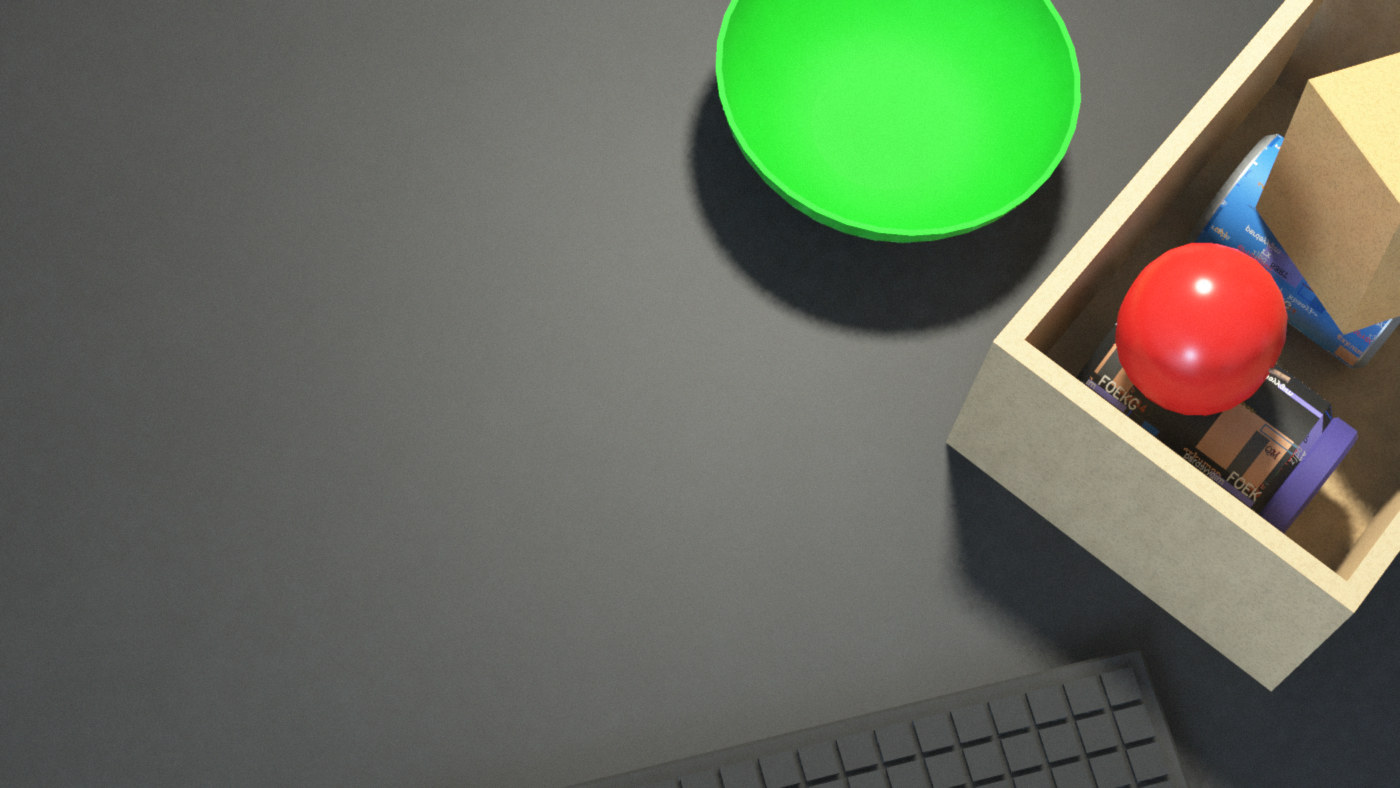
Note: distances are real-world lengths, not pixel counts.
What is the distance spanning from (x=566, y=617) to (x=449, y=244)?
209mm

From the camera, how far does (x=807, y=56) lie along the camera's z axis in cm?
127.5

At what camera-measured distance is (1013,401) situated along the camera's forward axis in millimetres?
1120

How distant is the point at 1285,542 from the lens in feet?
3.49

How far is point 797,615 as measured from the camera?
115.6 centimetres

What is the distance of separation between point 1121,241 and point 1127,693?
220 millimetres

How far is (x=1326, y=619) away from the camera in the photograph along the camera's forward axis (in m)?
1.07

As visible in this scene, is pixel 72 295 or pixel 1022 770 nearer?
pixel 1022 770

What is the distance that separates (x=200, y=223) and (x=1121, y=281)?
476 mm

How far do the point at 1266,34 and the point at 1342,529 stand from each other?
250 mm

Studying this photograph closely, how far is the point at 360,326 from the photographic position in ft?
3.93

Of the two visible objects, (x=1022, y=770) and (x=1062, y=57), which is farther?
(x=1062, y=57)

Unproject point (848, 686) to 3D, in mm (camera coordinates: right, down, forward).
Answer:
(71, 140, 1143)

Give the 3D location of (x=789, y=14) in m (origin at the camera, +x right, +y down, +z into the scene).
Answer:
(0.048, -0.202, 1.266)

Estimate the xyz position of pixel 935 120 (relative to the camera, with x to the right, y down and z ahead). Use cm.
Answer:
(12.6, -14.6, 127.1)

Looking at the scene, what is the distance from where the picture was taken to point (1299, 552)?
1061mm

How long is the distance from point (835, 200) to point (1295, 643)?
1.074ft

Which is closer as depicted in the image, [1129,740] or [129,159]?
[1129,740]

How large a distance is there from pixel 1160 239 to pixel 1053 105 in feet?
0.30

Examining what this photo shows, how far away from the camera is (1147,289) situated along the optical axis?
1079mm

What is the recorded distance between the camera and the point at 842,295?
1.23 m
